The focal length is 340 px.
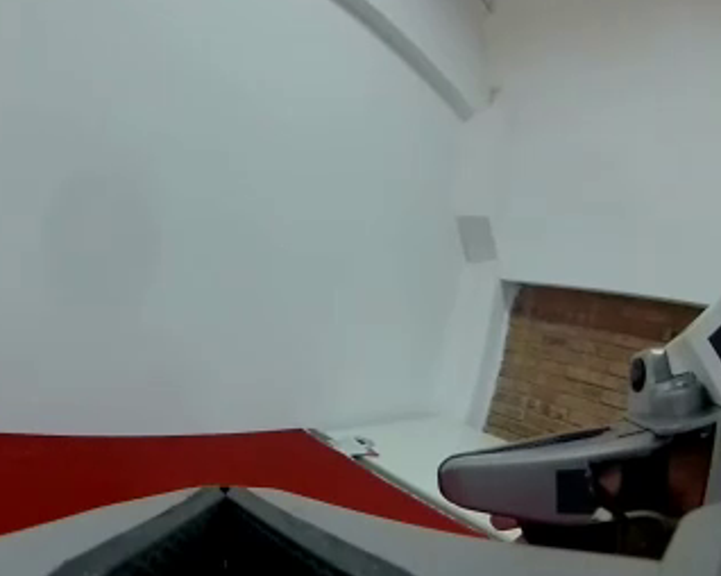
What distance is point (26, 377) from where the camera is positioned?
42.1 cm

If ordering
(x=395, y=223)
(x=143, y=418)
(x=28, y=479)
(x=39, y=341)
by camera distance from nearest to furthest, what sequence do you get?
(x=28, y=479)
(x=39, y=341)
(x=143, y=418)
(x=395, y=223)

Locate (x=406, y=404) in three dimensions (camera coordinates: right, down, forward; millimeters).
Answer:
(213, 486, 1469)

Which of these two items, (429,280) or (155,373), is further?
(429,280)

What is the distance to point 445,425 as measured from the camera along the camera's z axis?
1475 millimetres

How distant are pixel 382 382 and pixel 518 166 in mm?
1214

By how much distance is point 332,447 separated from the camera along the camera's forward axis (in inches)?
36.66

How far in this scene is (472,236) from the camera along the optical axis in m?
1.669

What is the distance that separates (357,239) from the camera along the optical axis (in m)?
1.117

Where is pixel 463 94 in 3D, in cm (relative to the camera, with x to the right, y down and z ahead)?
(51.2, -86.8, 156.5)

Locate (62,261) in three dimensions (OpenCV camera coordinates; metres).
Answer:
(-0.544, -0.065, 0.476)

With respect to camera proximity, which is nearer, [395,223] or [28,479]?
[28,479]

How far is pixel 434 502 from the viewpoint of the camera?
0.788 metres

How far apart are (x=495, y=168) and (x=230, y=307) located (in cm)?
143.0

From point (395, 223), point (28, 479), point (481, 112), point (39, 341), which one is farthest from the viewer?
point (481, 112)

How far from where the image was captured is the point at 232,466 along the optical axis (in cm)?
64.7

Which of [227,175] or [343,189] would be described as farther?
[343,189]

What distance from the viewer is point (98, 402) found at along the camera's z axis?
53.8 cm

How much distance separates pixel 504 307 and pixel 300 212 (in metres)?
1.221

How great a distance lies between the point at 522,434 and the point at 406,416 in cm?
62.6

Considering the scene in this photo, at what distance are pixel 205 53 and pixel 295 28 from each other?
33.6 centimetres

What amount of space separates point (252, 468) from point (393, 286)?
81.3 centimetres

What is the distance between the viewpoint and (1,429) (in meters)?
0.375
